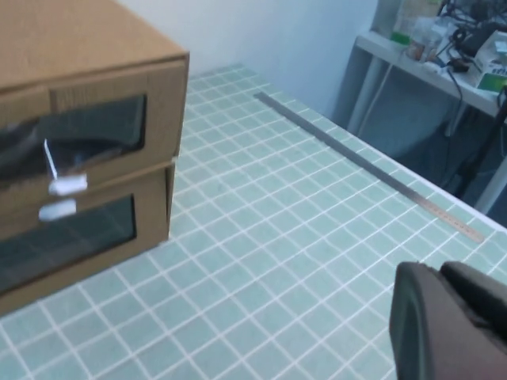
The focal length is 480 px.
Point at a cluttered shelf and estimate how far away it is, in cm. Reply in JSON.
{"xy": [443, 55], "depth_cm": 128.0}
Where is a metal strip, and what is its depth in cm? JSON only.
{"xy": [372, 165], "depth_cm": 86.7}
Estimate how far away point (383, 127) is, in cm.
172.4
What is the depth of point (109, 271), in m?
0.61
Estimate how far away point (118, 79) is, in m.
0.44
